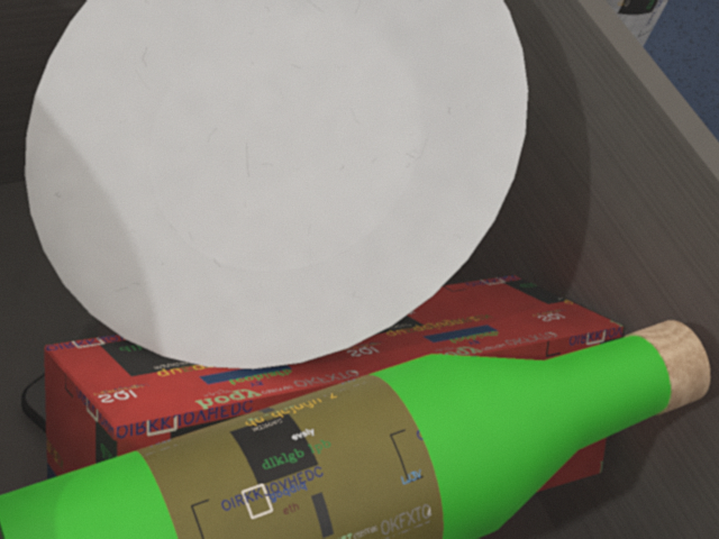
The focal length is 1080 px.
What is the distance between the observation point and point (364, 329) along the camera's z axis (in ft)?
1.196

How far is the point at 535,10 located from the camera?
1.474 ft

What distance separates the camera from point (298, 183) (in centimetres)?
41.1

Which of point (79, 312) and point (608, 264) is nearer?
point (608, 264)

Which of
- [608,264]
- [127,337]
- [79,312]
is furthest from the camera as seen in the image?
[79,312]

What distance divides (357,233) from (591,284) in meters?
0.117

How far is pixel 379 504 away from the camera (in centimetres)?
30.6

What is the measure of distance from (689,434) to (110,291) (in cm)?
22.9

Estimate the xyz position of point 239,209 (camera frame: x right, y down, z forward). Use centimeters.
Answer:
(-4.5, -2.3, 41.3)

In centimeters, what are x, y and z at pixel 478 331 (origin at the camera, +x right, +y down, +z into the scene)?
(4.6, 2.4, 42.2)

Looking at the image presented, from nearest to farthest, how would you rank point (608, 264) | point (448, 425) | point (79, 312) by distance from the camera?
point (448, 425) → point (608, 264) → point (79, 312)

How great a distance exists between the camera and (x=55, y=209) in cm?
41.2

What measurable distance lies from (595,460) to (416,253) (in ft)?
0.465

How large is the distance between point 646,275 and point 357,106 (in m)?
0.131

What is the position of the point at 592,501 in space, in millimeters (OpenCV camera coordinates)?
(107, 106, 492)

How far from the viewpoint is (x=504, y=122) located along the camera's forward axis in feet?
1.245

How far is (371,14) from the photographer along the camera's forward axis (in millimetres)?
424

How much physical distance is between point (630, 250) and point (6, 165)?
32.9 cm

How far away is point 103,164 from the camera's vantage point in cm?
42.5

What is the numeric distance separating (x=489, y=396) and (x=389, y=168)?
11.2cm

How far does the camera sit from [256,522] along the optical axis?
29.3 cm

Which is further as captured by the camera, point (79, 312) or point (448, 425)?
point (79, 312)
